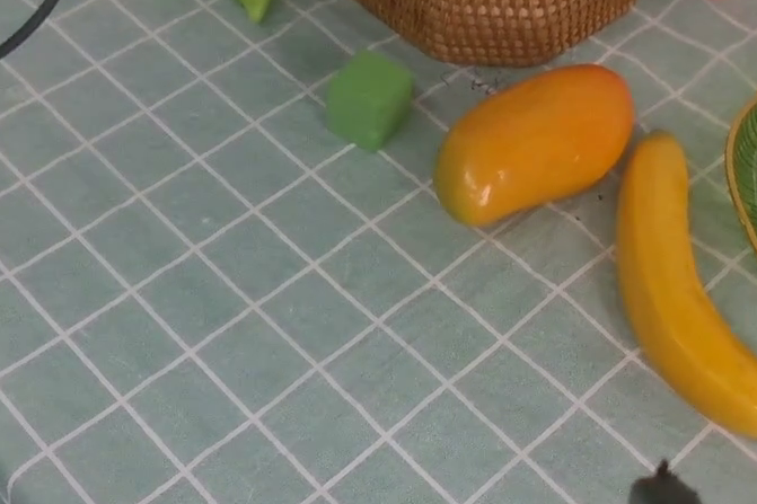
<question>So how long's the mango near (534, 144)?</question>
<answer>Judging from the image, the mango near (534, 144) is about 112 millimetres long.</answer>
<question>How wide does the hand have to open to take the mango near (534, 144)?</question>
<answer>The real-world width of the mango near (534, 144) is close to 62 millimetres.</answer>
